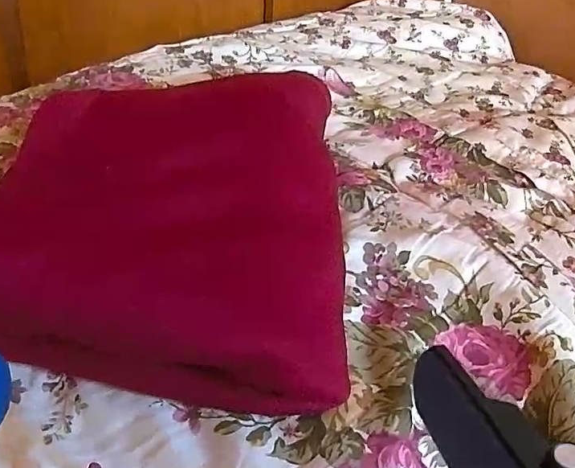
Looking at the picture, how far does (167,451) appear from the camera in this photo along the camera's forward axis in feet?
0.636

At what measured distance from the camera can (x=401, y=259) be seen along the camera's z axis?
303 millimetres

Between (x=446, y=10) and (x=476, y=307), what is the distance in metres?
0.632

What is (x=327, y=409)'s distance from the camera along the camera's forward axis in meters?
0.215

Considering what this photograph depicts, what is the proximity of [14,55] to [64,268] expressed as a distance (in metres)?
0.452

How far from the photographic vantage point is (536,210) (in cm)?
36.7

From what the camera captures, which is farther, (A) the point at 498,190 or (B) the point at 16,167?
(A) the point at 498,190

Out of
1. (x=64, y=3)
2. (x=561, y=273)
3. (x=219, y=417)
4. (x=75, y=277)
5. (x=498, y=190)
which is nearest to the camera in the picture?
(x=75, y=277)

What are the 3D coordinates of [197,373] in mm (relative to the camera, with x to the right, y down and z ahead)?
(-36, 57, 198)

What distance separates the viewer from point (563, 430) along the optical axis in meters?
0.214

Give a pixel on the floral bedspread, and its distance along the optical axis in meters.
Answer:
[492, 177], 0.393 meters

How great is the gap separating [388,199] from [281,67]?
0.868 feet

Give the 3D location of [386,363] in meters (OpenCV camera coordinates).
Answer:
(0.050, 0.064, 0.241)

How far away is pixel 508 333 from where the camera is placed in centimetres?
26.3

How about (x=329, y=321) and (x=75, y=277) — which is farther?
(x=329, y=321)

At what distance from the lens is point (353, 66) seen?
573 mm

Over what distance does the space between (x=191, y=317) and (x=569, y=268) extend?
26.5 centimetres

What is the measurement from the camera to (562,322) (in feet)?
0.851

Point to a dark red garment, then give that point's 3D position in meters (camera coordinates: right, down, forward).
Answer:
(163, 231), at (-0.053, -0.001, 0.211)
